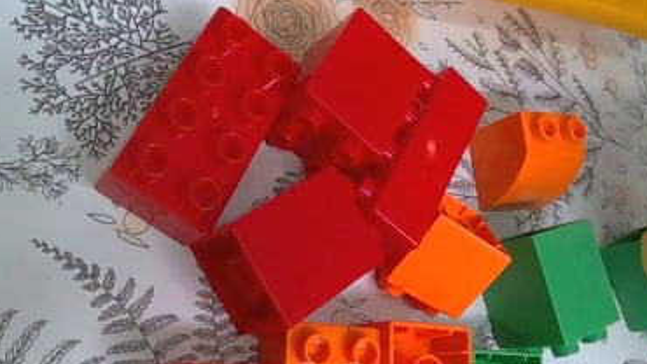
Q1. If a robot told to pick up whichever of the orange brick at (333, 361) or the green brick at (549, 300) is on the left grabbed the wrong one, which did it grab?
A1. the green brick

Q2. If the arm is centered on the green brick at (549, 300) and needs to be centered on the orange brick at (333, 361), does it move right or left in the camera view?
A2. left

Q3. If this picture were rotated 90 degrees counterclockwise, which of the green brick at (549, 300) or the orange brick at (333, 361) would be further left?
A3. the green brick

